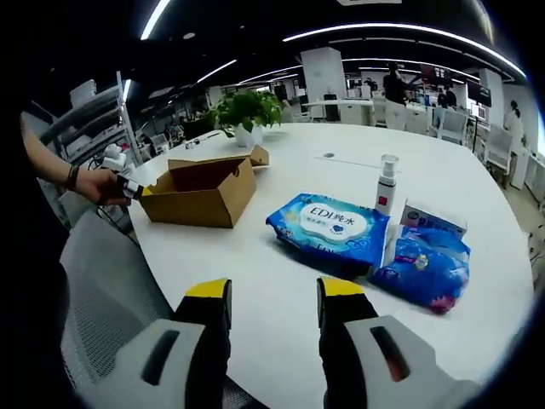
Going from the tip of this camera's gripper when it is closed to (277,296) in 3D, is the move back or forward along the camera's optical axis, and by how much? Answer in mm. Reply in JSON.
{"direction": "forward", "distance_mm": 84}

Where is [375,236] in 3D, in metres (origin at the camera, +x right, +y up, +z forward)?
(0.140, -0.048, 0.214)

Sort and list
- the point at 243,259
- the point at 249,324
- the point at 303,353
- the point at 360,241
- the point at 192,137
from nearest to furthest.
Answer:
1. the point at 303,353
2. the point at 249,324
3. the point at 360,241
4. the point at 243,259
5. the point at 192,137

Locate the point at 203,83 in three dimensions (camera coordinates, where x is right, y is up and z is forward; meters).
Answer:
(-2.335, 3.957, 4.771)

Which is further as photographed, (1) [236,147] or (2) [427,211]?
(1) [236,147]

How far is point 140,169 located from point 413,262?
66.72 inches

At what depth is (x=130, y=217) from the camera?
0.488 meters

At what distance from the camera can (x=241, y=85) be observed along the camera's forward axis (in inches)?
200.36

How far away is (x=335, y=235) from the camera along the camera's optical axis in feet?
0.758

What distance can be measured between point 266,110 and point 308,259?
2.303ft

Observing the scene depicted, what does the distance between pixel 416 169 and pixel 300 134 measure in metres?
0.631

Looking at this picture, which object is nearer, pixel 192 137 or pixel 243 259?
pixel 243 259

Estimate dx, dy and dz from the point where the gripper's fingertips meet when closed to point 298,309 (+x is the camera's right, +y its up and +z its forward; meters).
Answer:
(0.019, -0.077, 0.063)

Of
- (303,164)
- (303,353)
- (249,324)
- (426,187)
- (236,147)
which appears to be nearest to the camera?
(303,353)

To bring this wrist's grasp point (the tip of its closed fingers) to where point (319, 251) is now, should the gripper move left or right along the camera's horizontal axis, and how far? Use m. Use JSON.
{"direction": "right", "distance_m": 0.050}

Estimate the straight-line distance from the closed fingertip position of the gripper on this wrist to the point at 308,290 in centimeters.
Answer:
10.8

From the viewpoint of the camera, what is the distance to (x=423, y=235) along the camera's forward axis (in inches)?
6.61

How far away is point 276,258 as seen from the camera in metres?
0.267

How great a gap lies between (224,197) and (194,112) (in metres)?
6.142

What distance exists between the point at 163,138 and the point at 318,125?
5.174 meters

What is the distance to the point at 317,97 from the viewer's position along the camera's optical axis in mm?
4828

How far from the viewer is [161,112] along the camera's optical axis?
4.441 meters

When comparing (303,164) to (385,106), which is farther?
(385,106)

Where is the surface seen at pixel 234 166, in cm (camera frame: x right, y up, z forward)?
(-9.8, 8.9, 44.3)

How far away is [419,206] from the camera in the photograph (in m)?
0.204

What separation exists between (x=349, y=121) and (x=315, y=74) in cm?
298.1

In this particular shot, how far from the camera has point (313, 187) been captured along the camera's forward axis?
42.5 cm
